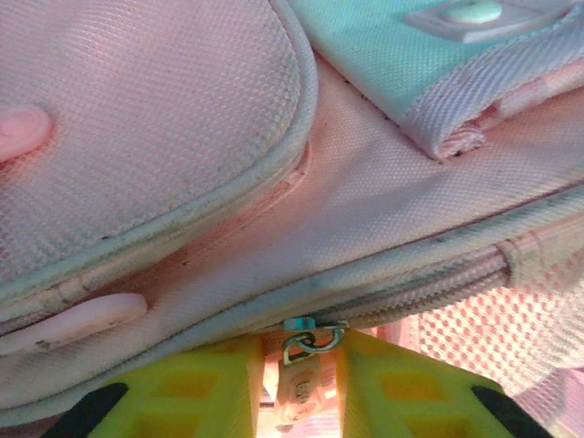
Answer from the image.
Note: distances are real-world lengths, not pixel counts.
The distance of the point at (469, 374) from the point at (392, 380) is about 14mm.
The point at (381, 252) and the point at (326, 297) sit about 15mm from each other.
The depth of the point at (443, 238) is 73mm.
The point at (67, 330) sits 70mm from the camera.
The range from the camera to the point at (326, 297) is 76mm.
